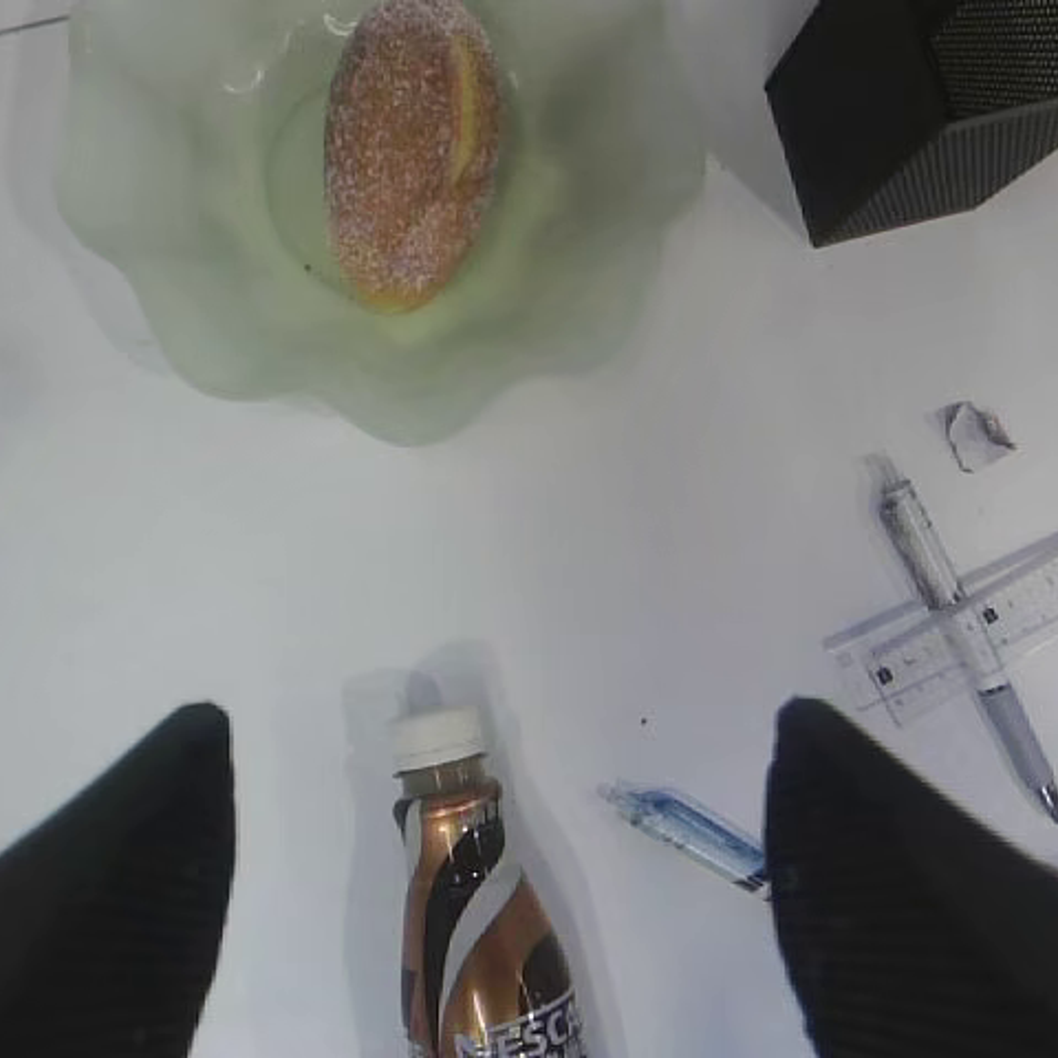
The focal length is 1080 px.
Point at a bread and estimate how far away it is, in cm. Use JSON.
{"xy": [415, 98], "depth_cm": 36.0}
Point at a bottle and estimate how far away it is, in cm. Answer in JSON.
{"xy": [488, 986], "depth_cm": 33.8}
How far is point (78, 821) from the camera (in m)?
0.092
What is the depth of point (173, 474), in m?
0.403
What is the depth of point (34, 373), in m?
0.404
